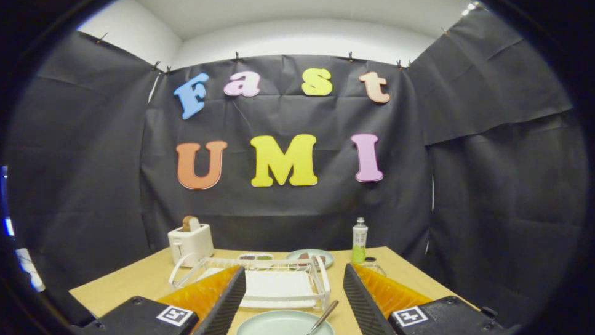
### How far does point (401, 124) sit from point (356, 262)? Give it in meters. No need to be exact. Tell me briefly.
About 0.94 meters apart.

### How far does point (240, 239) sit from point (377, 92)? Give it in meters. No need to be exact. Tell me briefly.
About 1.30 meters apart.

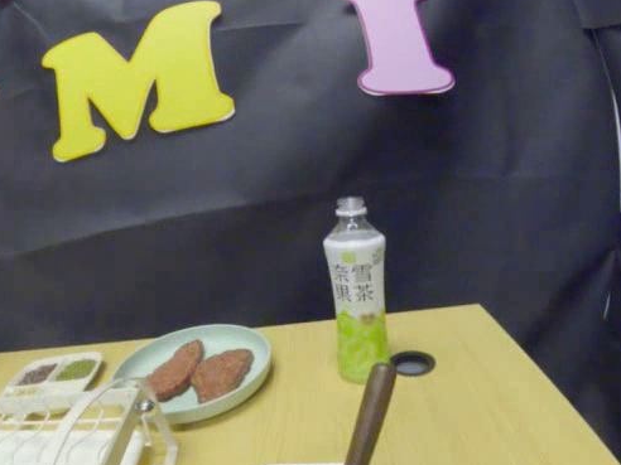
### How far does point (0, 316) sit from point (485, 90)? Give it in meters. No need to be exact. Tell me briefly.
About 1.07 meters apart.

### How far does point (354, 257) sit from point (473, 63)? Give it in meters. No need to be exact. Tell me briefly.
About 0.52 meters apart.

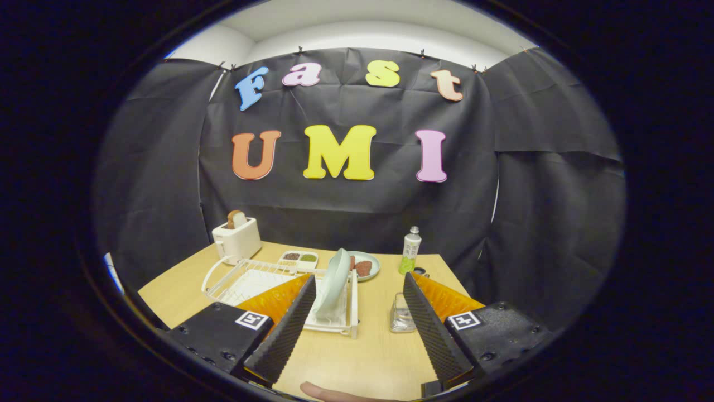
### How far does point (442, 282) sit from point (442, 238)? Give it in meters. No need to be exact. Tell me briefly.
About 0.40 meters apart.

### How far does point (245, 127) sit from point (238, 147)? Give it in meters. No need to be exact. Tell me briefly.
About 0.14 meters apart.

